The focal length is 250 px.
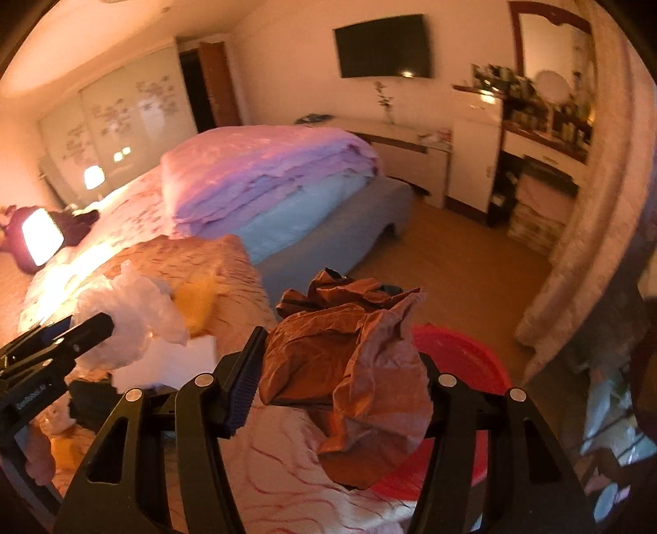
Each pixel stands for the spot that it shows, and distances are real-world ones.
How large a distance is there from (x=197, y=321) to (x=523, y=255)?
1468mm

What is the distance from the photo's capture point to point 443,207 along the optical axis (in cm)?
146.2

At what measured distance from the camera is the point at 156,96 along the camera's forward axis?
7.341 ft

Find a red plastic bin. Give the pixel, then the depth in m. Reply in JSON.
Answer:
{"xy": [464, 357], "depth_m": 0.271}

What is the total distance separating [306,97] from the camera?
243.1 cm

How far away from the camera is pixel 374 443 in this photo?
60 millimetres

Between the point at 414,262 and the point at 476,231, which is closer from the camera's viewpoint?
the point at 414,262

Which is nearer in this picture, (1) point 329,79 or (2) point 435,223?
(2) point 435,223

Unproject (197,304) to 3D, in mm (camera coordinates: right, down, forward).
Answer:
(-150, 40, 268)

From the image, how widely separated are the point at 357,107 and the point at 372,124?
354 mm

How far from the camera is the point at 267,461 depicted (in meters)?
0.160

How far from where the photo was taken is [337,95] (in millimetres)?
2085

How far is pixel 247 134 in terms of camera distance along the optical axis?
124.4 centimetres

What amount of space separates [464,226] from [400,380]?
4.912 feet

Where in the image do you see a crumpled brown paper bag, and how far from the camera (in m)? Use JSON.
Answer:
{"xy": [349, 369], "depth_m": 0.071}

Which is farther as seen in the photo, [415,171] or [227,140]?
[415,171]

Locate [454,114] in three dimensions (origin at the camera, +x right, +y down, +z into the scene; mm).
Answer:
(680, -826, 1028)

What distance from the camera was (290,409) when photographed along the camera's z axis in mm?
202

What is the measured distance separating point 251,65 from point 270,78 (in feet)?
1.954
